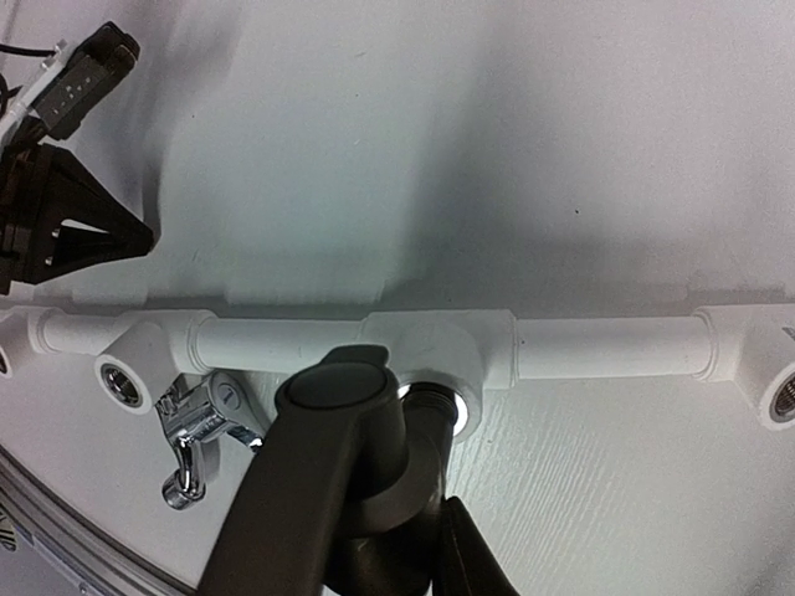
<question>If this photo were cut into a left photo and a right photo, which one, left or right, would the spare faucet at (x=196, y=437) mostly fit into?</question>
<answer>left</answer>
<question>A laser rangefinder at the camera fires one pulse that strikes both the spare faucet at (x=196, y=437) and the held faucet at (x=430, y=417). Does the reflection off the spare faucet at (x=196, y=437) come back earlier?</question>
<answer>no</answer>
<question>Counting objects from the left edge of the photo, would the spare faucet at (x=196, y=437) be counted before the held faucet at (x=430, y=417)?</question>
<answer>yes</answer>
